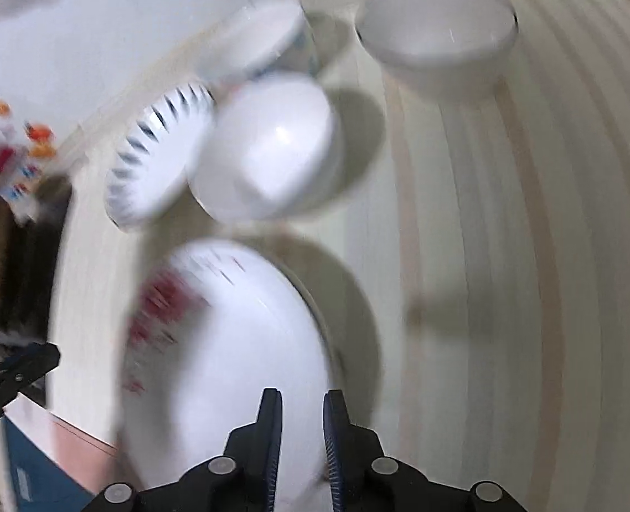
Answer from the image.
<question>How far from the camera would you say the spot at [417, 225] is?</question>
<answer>~8.2 inches.</answer>
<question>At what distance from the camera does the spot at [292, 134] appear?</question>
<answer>~10.4 inches.</answer>
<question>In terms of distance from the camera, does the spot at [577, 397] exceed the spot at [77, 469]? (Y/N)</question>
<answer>N.</answer>
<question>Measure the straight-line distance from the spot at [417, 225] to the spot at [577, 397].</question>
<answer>~5.6 inches.</answer>
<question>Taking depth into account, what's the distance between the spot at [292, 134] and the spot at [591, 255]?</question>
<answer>~9.0 inches.</answer>
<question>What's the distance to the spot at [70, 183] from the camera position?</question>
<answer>~21.3 inches.</answer>
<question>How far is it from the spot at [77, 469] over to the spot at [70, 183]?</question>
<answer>~20.4 inches.</answer>
